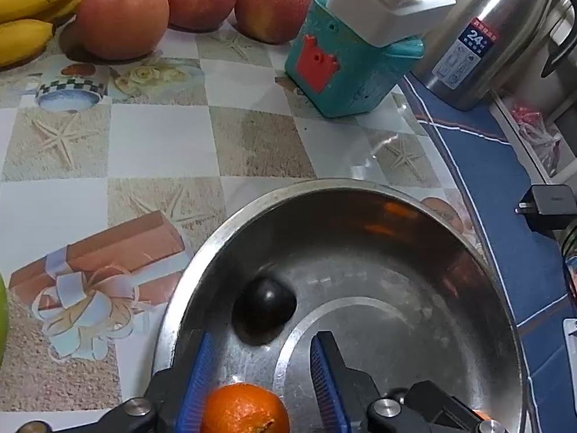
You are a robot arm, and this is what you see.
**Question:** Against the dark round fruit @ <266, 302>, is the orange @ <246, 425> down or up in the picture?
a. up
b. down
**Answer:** b. down

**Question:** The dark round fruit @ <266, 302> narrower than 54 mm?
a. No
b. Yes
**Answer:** b. Yes

